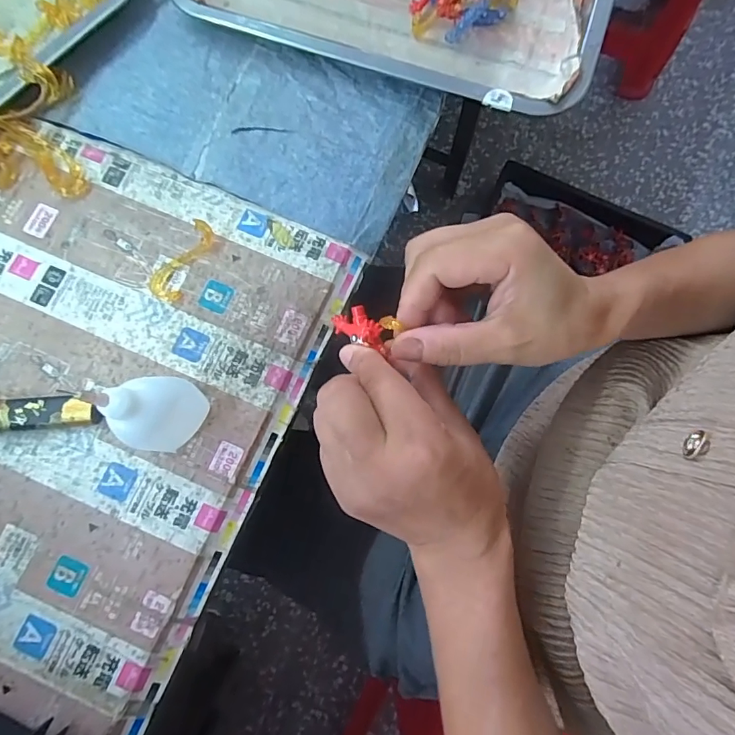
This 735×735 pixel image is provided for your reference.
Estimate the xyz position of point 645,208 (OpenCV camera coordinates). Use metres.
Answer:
(0.662, -0.378, 1.078)

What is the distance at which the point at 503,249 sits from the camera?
215 millimetres

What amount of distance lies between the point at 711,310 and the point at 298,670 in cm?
98.7

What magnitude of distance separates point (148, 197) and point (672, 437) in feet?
1.182

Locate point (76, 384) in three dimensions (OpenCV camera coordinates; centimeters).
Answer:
(-18.7, 1.1, 30.3)

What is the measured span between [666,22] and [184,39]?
1.183 metres

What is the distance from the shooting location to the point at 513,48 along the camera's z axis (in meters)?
0.342

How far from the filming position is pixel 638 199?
3.556 ft

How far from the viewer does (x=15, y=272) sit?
318mm

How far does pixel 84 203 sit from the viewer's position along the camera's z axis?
0.327 m

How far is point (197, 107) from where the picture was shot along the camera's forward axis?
0.338 meters

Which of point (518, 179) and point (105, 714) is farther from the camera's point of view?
point (518, 179)

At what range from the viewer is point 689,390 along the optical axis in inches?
9.38

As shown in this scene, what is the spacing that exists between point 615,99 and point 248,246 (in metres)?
1.215

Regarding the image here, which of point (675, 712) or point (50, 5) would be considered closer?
point (675, 712)

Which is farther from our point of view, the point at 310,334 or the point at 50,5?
the point at 50,5

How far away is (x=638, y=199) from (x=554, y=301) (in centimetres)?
108.7

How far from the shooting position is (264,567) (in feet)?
1.469

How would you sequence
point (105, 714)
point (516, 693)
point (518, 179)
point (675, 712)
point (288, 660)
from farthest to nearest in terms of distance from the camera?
point (518, 179) > point (288, 660) > point (105, 714) > point (516, 693) > point (675, 712)

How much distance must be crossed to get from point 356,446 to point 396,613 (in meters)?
0.256

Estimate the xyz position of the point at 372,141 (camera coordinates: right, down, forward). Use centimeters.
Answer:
(0.4, -16.3, 33.2)

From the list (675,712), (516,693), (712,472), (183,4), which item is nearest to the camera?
(675,712)

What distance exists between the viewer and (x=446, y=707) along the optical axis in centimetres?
26.5
